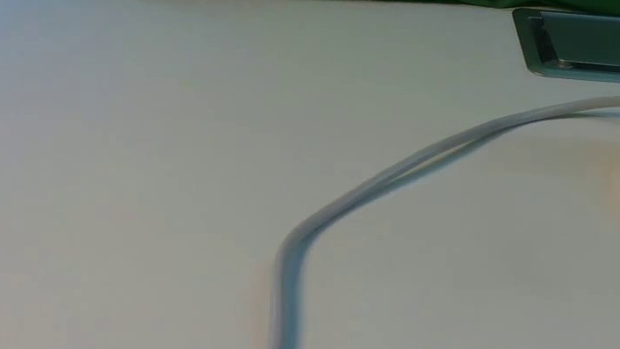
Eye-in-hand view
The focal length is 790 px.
how about pixel (82, 229), is it farther than 0.2 m from the camera
Return JSON.
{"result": true}

I'm trying to tell which is farther from the camera, pixel (517, 14) or pixel (457, 161). Return JSON.
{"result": "pixel (517, 14)"}

what depth is pixel (273, 90) at
(in meters) Return JSON.
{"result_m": 0.490}

Tell me how far into the scene pixel (564, 261) sits, measured from the camera. (in meters) Return JSON.
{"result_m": 0.355}

Distance from camera to pixel (21, 236): does it exceed 0.2 m? Return JSON.
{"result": true}

How far is pixel (21, 236) from pixel (517, 14), in meters? Return JSON.
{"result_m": 0.400}

How far is pixel (150, 284) from me, looking through this camera, in meters? Return JSON.
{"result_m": 0.340}

